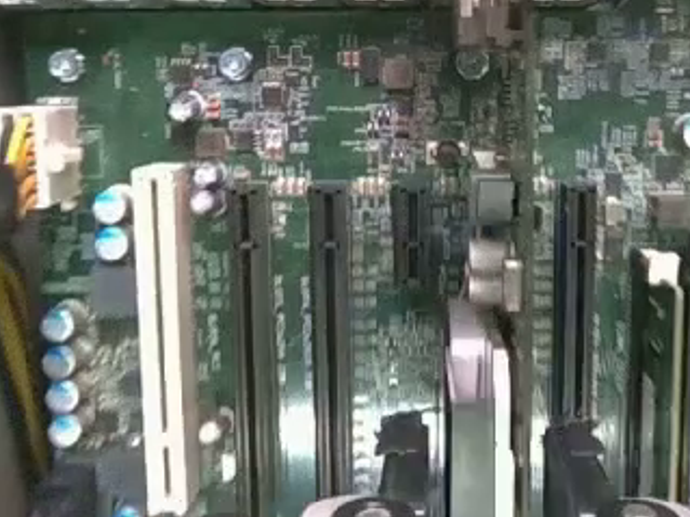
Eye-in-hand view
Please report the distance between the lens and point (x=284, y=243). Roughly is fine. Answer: Approximately 219 mm
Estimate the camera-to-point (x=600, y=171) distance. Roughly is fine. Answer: Approximately 209 mm
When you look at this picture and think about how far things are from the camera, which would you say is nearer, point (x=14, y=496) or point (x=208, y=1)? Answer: Point (x=208, y=1)
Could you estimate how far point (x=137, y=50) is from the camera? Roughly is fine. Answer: Approximately 214 mm
